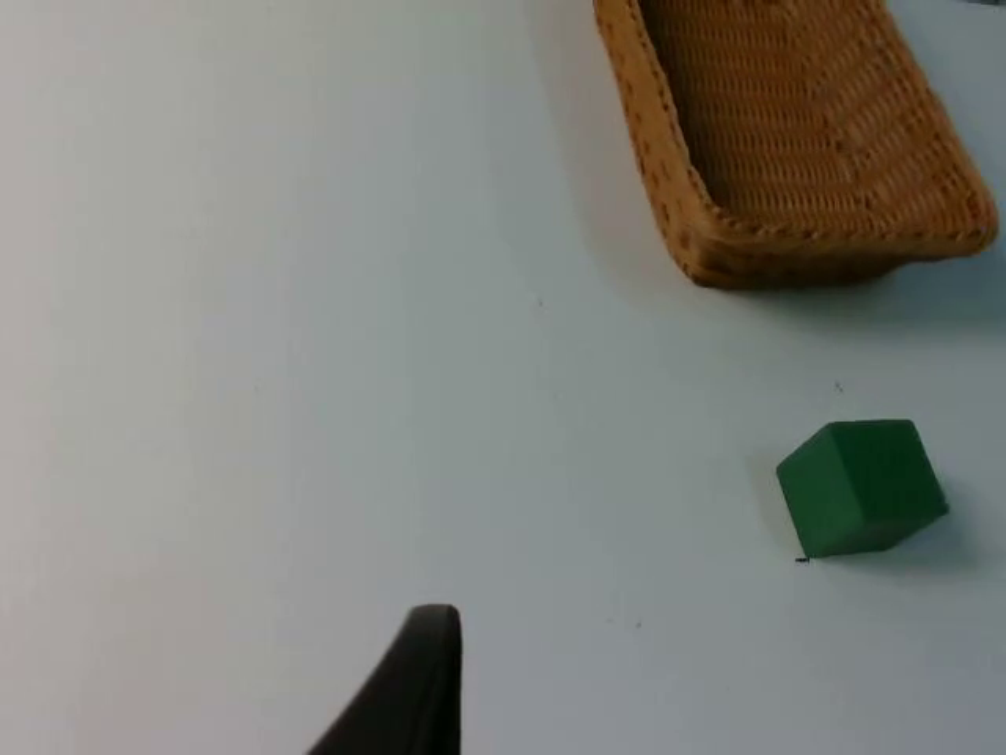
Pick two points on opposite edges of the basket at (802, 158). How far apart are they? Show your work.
True size ≈ 18.9 cm
Edge pixels: (638, 162), (932, 91)
Size in the image = √((932 − 638)² + (162 − 91)²) = 302 px
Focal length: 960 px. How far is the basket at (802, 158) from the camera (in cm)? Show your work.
Depth = focal length × true size ÷ size in the image = 960 × 18.9 ÷ 302 = 60.1 cm
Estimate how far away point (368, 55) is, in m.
0.581
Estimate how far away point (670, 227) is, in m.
0.550
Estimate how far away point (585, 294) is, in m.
0.530
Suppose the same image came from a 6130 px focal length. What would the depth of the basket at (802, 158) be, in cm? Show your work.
Depth = focal length × true size ÷ size in the image = 6130 × 18.9 ÷ 302 = 383.6 cm
